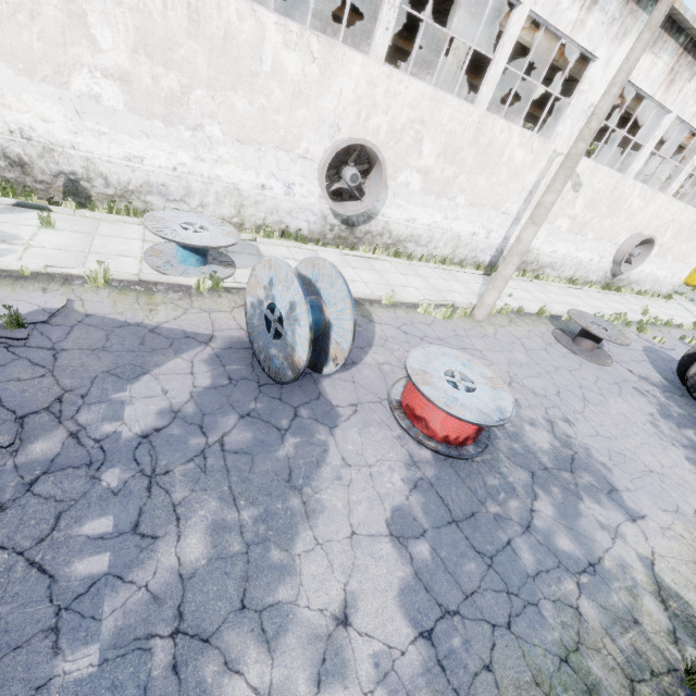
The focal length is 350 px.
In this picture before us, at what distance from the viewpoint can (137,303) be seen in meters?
6.70

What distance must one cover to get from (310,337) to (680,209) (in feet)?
81.2

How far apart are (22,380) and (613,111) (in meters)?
30.6

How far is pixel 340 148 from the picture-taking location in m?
10.1

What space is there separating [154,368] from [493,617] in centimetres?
573

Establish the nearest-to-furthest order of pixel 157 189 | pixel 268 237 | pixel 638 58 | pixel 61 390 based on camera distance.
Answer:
pixel 61 390 → pixel 638 58 → pixel 157 189 → pixel 268 237

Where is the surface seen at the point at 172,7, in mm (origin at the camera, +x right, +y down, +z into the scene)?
(-3862, -7497, 7652)

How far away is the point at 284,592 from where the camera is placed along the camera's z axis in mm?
3635

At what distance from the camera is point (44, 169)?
853 centimetres

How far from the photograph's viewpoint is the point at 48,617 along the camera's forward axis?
9.75 ft

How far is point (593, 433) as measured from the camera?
25.8 feet

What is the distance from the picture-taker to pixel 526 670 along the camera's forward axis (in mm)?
3725

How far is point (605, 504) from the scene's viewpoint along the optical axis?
614 centimetres

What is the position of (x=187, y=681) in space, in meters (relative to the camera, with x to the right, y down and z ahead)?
(-1.34, 2.79, 2.92)

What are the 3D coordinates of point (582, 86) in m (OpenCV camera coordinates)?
(8.43, -9.41, 12.52)

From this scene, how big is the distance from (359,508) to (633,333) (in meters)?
16.7

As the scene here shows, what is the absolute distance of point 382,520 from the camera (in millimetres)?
4613

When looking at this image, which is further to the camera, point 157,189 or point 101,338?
point 157,189

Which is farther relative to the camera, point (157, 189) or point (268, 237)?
point (268, 237)

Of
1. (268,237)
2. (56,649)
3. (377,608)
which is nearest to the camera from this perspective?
(56,649)

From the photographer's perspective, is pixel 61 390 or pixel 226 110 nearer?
pixel 61 390

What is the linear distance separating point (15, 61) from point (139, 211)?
3498 mm

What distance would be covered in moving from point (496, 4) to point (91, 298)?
53.4 ft
